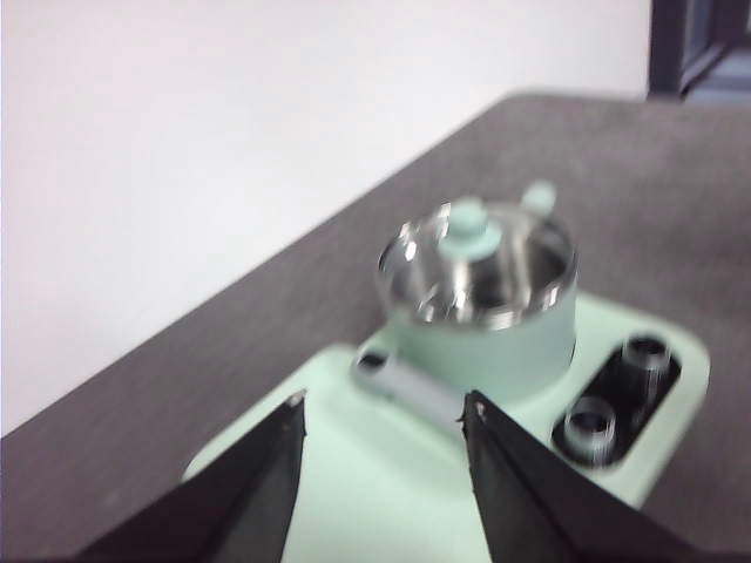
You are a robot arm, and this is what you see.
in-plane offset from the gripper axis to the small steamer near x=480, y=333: 6.6 cm right, 9.3 cm down.
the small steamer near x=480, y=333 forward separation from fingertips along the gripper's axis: 23.0 cm.
